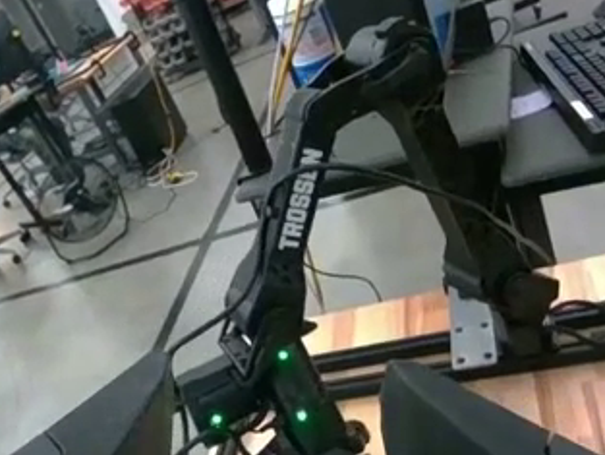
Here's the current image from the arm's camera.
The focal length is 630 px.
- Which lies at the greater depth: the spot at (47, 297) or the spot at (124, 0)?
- That's the spot at (124, 0).
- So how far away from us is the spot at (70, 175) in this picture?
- Maybe 3.88 m.
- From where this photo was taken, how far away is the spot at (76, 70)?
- About 4.07 m from the camera.
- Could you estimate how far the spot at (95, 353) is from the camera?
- Depth: 2.75 m.
